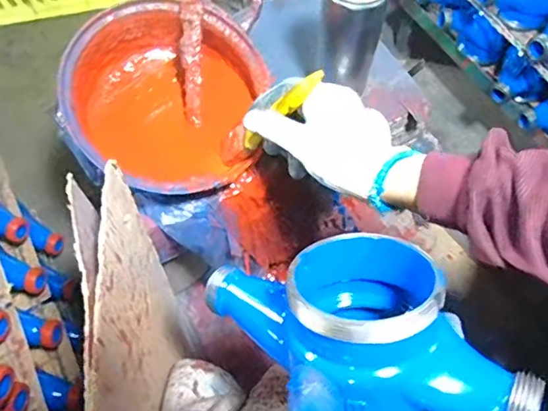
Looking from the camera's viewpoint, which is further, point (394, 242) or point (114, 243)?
point (114, 243)

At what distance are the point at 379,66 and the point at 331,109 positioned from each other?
23.7cm

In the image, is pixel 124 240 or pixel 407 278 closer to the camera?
pixel 407 278

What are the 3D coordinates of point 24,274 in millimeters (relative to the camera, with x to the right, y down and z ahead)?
(-312, 87, 632)

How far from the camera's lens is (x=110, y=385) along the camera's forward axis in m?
0.287

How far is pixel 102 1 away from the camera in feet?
3.508

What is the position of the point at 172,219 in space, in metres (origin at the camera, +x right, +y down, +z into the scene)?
(-0.105, 0.014, 0.524)

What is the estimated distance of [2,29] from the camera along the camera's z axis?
3.619ft

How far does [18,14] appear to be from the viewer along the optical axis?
1.055m

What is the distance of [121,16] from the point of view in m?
0.511

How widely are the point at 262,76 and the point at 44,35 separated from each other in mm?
811

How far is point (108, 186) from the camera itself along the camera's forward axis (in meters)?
0.368

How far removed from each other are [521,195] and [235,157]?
26.7 centimetres

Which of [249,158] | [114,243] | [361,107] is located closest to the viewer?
[114,243]

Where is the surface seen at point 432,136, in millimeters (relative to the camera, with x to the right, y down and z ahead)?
(276, -121, 879)

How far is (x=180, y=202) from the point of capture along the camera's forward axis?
1.716 feet

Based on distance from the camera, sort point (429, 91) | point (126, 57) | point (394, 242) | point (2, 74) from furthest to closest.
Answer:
point (2, 74)
point (429, 91)
point (126, 57)
point (394, 242)

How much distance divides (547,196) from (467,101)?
2.257ft

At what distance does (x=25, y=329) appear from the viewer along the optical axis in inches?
23.46

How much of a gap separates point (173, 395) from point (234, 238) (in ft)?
0.726

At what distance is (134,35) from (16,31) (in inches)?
28.74

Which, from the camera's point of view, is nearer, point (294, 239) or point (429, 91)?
point (294, 239)

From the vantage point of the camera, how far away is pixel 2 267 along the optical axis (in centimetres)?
62.6
